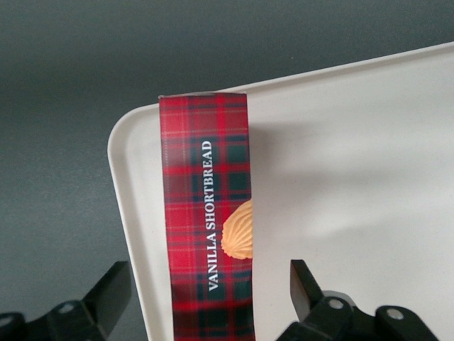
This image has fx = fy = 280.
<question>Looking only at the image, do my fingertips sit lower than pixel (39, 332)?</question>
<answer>No.</answer>
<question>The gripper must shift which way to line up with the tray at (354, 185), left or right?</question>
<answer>Right.</answer>
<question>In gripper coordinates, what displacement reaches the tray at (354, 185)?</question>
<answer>Right by 11.8 cm; up by 3.1 cm; forward by 7.2 cm.</answer>
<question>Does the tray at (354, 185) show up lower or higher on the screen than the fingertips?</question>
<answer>Higher.</answer>
